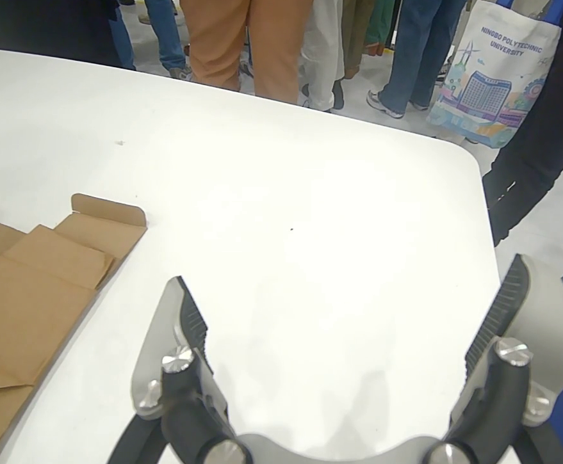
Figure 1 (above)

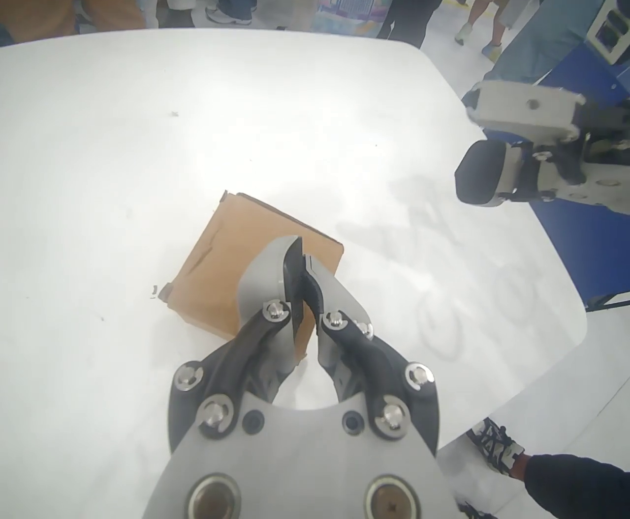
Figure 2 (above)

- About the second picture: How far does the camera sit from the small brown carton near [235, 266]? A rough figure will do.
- Looks like 15 cm.
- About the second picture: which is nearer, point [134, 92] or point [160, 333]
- It looks like point [160, 333] is nearer.
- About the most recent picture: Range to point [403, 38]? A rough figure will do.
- About 88 cm from the camera.
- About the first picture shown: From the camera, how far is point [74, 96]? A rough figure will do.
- Point [74, 96] sits about 50 cm away.
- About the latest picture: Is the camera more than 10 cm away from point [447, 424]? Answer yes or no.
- yes
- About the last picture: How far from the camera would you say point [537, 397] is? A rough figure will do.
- The depth is 99 cm.
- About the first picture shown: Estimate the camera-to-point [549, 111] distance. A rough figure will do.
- Estimated at 76 cm.
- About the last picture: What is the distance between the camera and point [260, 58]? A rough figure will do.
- Depth: 33 cm.
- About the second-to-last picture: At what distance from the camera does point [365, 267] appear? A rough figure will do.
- 30 cm, roughly.
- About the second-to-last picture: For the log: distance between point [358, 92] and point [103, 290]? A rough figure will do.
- About 197 cm, straight-line.
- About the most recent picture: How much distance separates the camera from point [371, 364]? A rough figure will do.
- Roughly 7 cm from the viewpoint.
